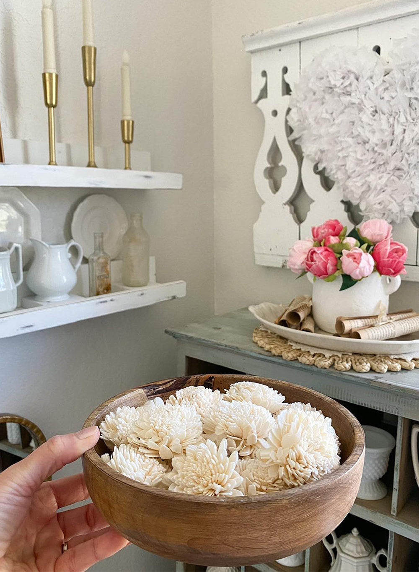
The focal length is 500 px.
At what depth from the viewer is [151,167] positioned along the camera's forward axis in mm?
1530

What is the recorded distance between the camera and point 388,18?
124 centimetres

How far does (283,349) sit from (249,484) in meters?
0.66

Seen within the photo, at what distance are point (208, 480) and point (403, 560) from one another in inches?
34.2

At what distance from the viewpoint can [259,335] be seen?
49.1 inches

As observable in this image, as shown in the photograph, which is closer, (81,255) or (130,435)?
(130,435)

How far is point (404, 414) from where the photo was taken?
98 cm

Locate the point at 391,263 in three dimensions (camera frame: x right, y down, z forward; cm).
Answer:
(39, -5, 109)

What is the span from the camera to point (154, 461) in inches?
20.6

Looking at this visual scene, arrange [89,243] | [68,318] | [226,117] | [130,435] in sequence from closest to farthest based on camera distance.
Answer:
[130,435] < [68,318] < [89,243] < [226,117]

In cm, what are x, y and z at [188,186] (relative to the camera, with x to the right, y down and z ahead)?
(-7, -33, 168)

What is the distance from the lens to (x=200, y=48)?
1667mm

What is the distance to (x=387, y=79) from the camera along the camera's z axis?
123cm

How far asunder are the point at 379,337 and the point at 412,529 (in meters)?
0.38

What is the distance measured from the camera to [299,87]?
1404 mm

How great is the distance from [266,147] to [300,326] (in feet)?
2.08

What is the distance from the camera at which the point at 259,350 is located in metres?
1.17

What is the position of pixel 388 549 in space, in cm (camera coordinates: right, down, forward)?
(38, 56, 108)

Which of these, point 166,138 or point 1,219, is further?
point 166,138

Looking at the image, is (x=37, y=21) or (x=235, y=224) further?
(x=235, y=224)

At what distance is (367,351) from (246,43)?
39.9 inches

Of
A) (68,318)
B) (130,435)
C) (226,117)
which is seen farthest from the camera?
(226,117)

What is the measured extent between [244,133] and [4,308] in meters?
0.97
